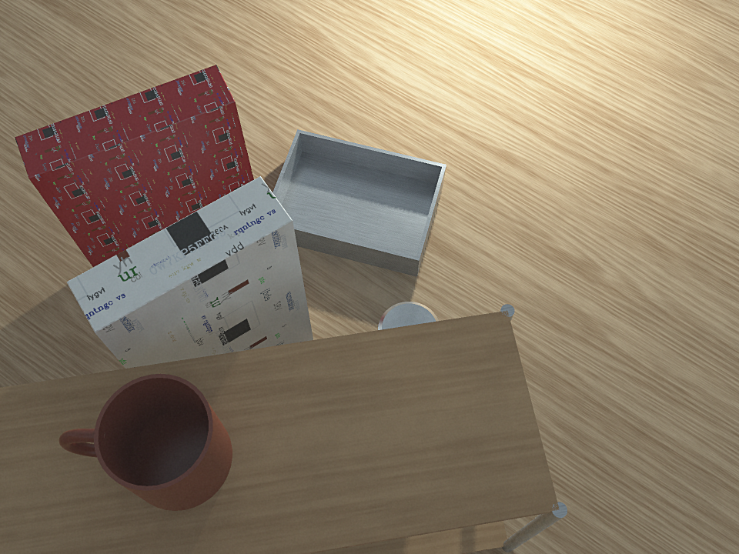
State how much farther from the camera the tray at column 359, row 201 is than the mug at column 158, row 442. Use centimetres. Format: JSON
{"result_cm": 38.6}
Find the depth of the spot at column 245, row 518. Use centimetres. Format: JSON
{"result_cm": 60.5}
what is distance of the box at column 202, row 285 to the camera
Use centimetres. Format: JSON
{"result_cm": 65.6}
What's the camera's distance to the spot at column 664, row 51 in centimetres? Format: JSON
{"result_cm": 112.3}
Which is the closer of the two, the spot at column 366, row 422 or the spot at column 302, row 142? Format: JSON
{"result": "spot at column 366, row 422"}
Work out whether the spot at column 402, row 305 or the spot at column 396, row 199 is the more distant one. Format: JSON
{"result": "spot at column 396, row 199"}
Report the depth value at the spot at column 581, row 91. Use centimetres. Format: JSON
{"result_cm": 109.2}
